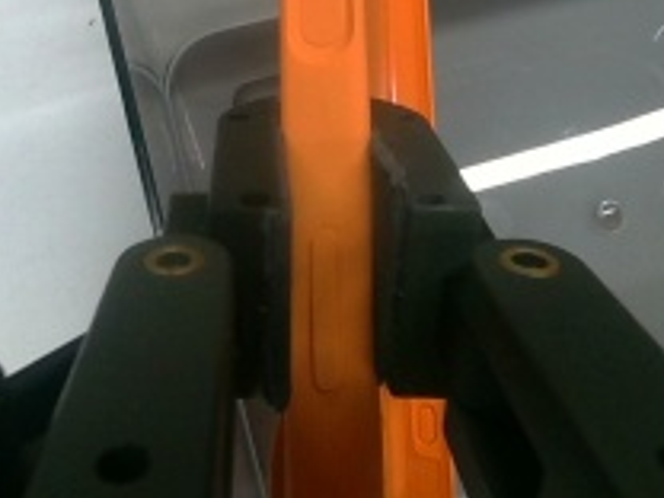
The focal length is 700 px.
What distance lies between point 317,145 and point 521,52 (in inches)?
5.18

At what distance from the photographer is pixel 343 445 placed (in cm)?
9.1

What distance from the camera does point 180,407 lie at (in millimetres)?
58

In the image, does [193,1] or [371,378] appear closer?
[371,378]

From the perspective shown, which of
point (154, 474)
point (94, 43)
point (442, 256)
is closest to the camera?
point (154, 474)

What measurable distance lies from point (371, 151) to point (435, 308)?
25 mm

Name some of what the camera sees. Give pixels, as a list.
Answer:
- orange phone case (355, 43)

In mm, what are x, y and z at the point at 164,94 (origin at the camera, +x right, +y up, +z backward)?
(-48, 45, -195)

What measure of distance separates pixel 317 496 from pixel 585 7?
17.8cm

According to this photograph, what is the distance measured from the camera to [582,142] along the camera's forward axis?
8.04 inches

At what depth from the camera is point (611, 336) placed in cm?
7.0

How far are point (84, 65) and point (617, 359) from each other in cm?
17.4

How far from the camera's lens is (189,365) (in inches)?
2.49

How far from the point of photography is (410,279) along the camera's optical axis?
87 millimetres

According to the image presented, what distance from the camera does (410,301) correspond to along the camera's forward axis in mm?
88

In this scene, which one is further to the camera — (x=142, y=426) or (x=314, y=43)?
(x=314, y=43)

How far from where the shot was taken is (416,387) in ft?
0.302

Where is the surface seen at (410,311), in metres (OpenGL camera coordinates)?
(0.010, -0.008, -0.088)
